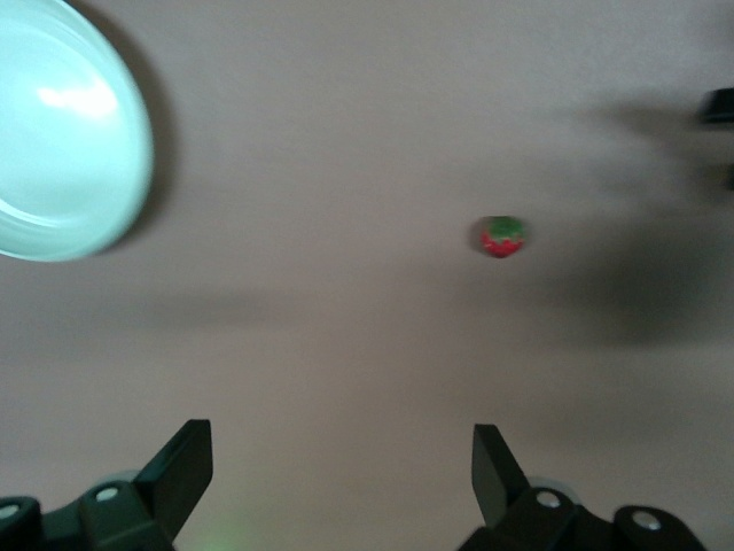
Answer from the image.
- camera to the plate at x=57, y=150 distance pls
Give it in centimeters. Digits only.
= 33.9
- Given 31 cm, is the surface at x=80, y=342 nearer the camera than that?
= no
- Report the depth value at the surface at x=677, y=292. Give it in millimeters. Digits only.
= 381
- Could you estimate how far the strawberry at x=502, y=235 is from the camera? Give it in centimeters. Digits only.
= 35.0
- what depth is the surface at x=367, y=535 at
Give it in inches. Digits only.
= 18.9
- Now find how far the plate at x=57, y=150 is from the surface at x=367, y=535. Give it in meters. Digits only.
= 0.468
